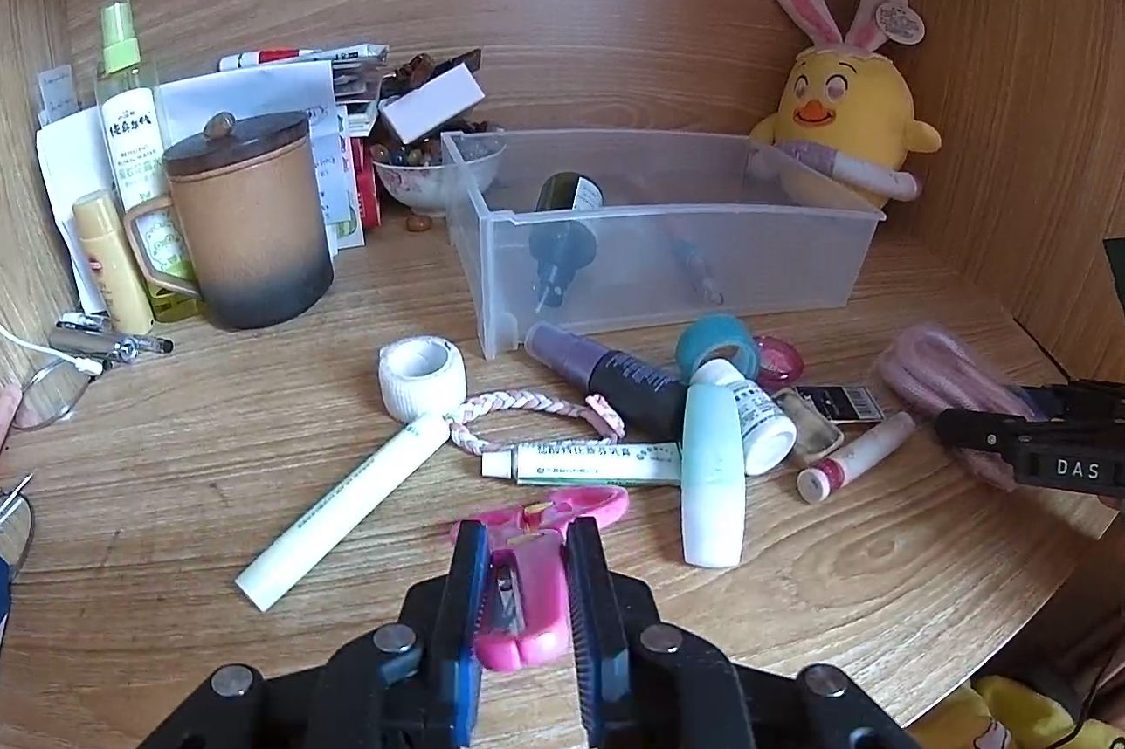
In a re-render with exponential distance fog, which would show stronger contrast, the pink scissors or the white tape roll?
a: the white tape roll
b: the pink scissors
b: the pink scissors

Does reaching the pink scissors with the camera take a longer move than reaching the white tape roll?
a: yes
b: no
b: no

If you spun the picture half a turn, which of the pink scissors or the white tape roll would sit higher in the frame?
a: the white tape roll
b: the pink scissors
b: the pink scissors

